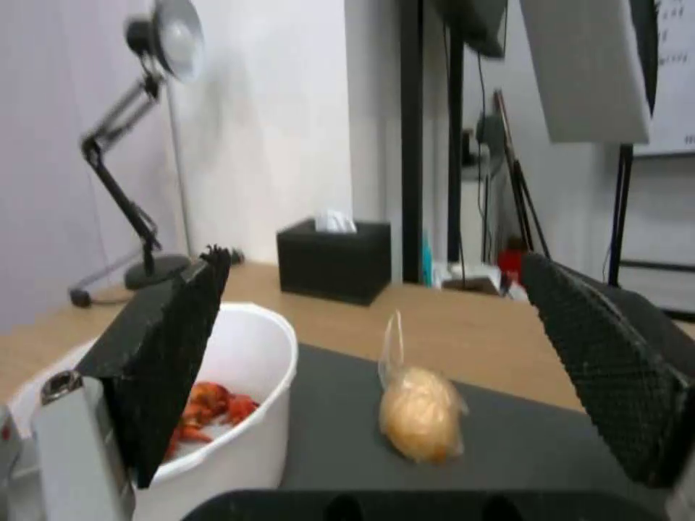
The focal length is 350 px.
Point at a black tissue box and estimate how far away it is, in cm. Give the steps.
Pixel: (337, 266)
Opposite edges: (278, 257), (390, 265)
Span in pixels = sqrt((390 - 278)**2 + (265 - 257)**2) = 112 px
True span ~ 22.5 cm
Distance = focal length * true span / span in pixels = 350 * 22.5 / 112 = 70.3 cm
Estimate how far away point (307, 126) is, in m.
0.779
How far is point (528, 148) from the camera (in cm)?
263.7
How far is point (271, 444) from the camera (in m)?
0.278
